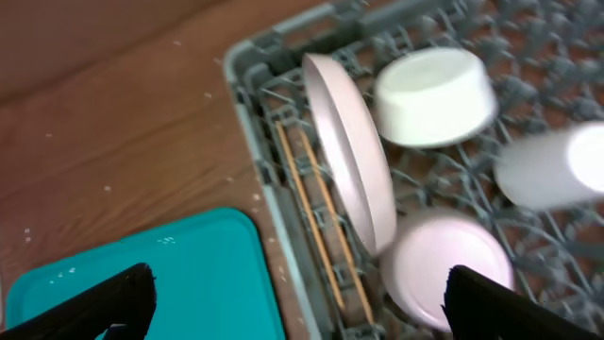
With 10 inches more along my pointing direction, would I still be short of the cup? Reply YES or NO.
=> NO
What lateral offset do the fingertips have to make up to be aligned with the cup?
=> It comes to 8.2 inches to the right.
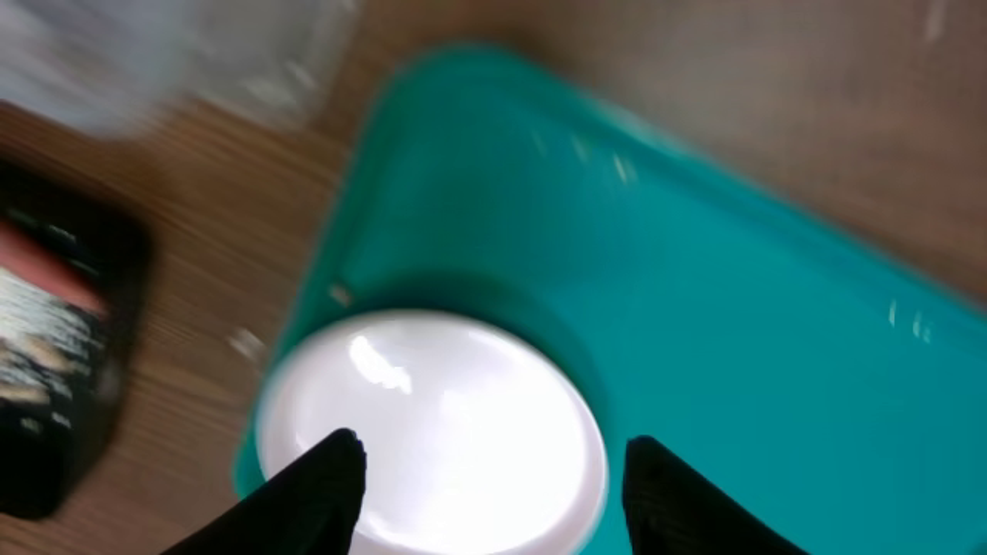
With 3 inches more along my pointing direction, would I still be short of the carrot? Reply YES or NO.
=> YES
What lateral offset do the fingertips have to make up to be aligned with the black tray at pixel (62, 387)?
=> It comes to 10.0 inches to the left.
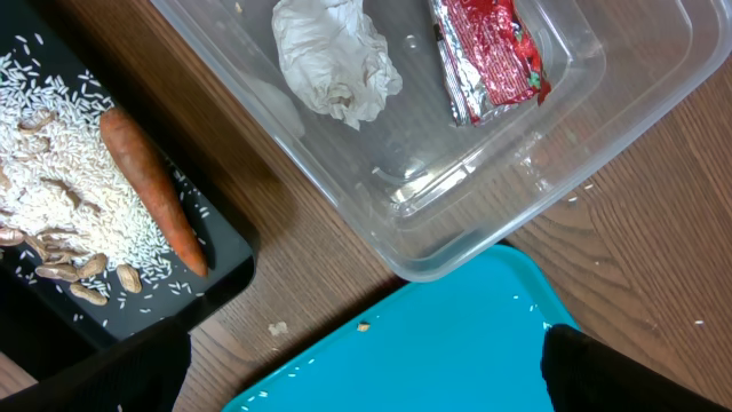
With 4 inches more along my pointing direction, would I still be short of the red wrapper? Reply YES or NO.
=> YES
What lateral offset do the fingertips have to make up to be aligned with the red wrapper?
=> It comes to 2.9 inches to the right.
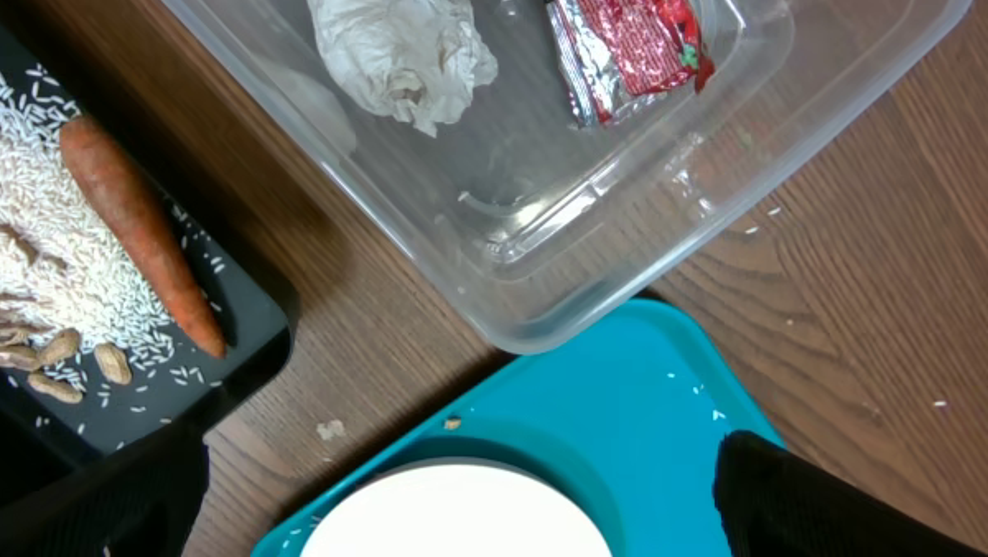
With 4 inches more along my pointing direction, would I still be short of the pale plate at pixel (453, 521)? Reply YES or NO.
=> YES
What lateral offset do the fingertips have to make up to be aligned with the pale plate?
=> It comes to 0.2 inches to the left.
